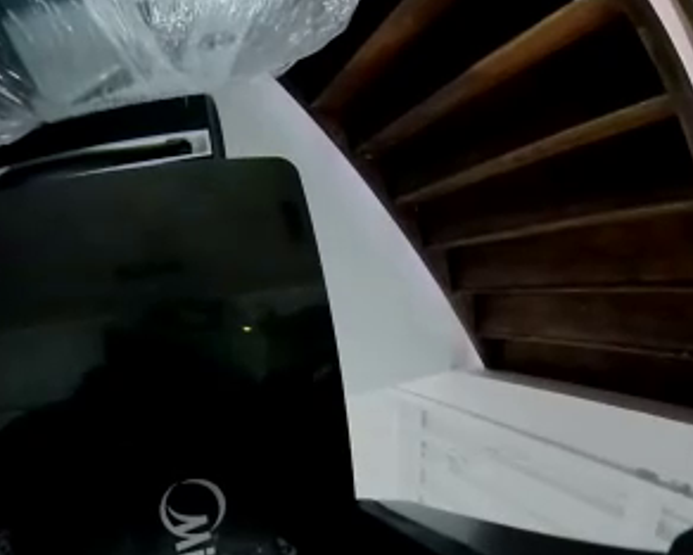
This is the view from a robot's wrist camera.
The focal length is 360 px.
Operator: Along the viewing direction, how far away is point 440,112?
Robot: Approx. 1.31 metres.
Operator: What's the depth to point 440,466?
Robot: Approx. 2.38 metres.
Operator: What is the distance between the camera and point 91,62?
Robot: Approx. 0.33 metres.
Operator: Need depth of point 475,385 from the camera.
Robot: Approx. 1.91 metres.
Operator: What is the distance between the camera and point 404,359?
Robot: Approx. 1.87 metres.
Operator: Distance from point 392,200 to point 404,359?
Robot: Approx. 0.77 metres.
